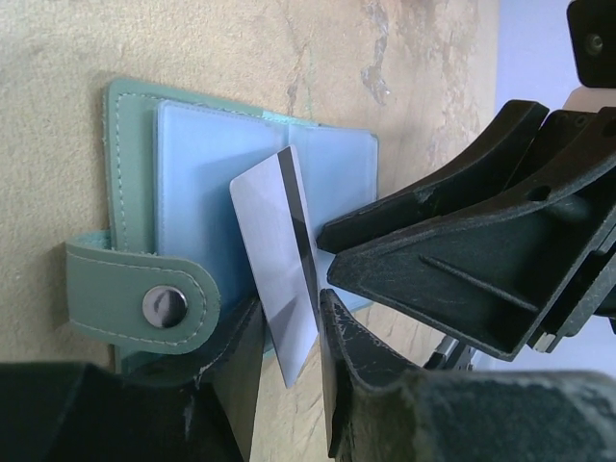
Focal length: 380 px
Align with the shiny metal snap at pixel x=166, y=307: left or right? Left
Lateral shift needed to align the end effector with the white credit card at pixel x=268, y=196, in centimeters? Left 0.8 centimetres
How far in front of the end effector tip, along its axis, is the white credit card, in centimeters? 1.9 centimetres
